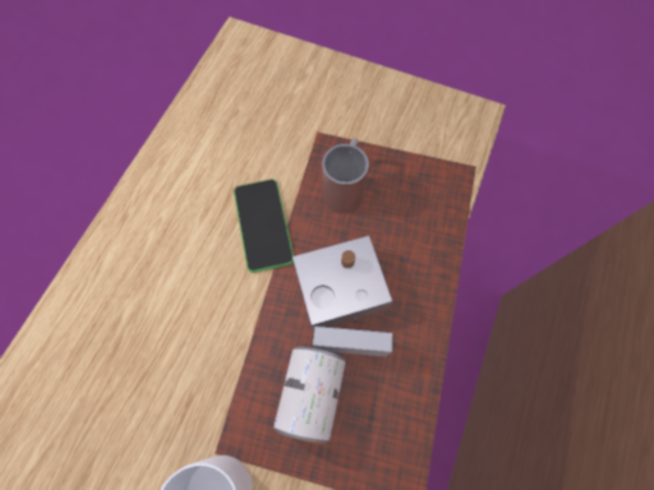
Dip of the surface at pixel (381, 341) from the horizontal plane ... 0 degrees
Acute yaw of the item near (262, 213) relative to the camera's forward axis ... 13 degrees
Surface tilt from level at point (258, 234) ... 0 degrees
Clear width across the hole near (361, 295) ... 17 mm
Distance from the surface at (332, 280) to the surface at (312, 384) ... 146 mm
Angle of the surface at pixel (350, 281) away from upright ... 90 degrees
